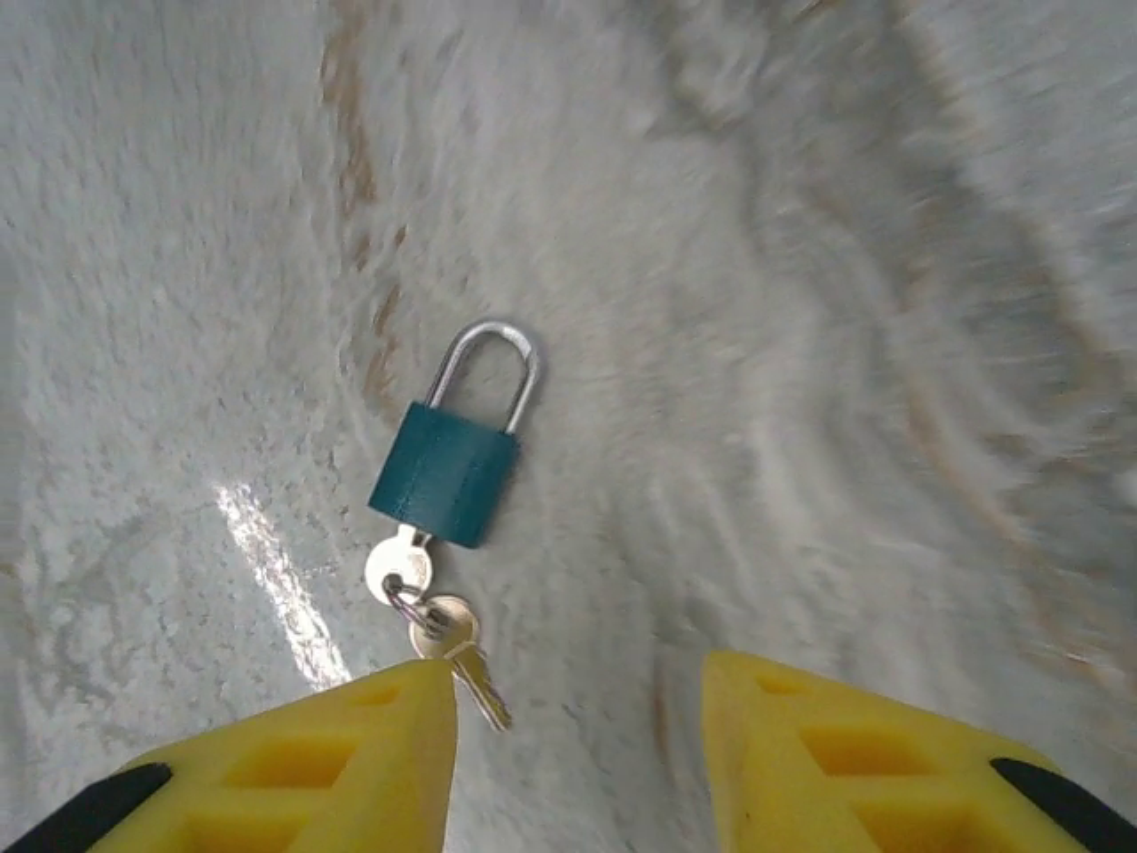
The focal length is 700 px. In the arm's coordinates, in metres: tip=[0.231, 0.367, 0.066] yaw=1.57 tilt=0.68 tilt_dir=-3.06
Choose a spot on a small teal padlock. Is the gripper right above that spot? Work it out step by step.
Small teal padlock: pixel (448, 471)
Spot straight below the gripper: (596, 651)
Offset right in the image ≈ -0.029 m
Offset up in the image ≈ 0.037 m
Image right, in the arm's axes = (cos(yaw), sin(yaw)) = (cos(1.57), sin(1.57)) = (0.001, 1.000)
Image up, in the arm's axes = (-sin(yaw), cos(yaw)) = (-1.000, 0.001)
Move = offset right × image right + offset up × image up = -0.029 × (0.001, 1.000) + 0.037 × (-1.000, 0.001) = (-0.037, -0.029) m
Goal = tip + move = (0.231, 0.367) + (-0.037, -0.029) = (0.194, 0.338) m
Distance to move = √((-0.037)² + (-0.029)²) = 0.047 m
Lined up (within 0.02 m)? 0.047 ≥ 0.02, so no
